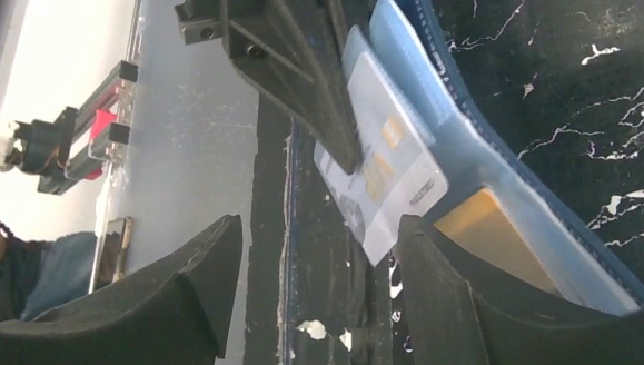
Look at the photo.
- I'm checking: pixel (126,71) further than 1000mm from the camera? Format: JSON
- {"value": false}
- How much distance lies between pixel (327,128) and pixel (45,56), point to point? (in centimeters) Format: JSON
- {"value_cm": 230.2}
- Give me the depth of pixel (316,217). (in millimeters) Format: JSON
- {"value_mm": 354}
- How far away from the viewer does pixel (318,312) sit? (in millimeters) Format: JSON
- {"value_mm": 333}
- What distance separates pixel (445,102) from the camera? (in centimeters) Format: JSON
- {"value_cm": 14.4}
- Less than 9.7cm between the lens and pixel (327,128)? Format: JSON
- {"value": false}
